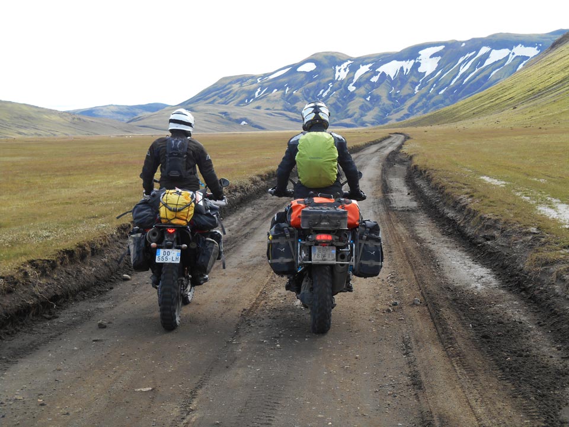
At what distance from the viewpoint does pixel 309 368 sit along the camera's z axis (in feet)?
19.0

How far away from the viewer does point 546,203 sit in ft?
52.5

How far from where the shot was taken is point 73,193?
2216cm

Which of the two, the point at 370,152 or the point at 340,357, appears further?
the point at 370,152

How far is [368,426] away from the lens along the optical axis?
14.9 feet

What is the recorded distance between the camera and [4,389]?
5262mm

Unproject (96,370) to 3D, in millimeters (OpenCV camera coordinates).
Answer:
(-2153, 1801, 5750)

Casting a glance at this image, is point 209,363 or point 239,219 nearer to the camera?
point 209,363

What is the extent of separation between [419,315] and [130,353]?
411 cm

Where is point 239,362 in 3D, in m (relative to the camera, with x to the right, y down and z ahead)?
(-0.54, 1.77, 5.99)

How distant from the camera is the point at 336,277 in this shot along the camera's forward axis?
685 cm

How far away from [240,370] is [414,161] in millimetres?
31015

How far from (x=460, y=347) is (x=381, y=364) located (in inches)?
44.6

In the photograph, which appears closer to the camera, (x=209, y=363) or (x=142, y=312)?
(x=209, y=363)

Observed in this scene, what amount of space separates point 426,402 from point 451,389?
0.40 m

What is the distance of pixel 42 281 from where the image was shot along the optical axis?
8.56 m

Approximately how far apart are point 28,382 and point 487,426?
185 inches

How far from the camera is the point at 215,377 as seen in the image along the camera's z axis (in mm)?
5570

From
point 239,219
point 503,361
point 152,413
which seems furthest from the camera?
point 239,219

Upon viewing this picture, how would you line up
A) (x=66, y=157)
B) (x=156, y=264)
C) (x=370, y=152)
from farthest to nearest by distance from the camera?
(x=66, y=157)
(x=370, y=152)
(x=156, y=264)

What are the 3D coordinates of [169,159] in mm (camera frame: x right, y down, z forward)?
(-1785, -835, 7820)

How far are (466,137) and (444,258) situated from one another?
69.7 m

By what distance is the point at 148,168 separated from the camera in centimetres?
810
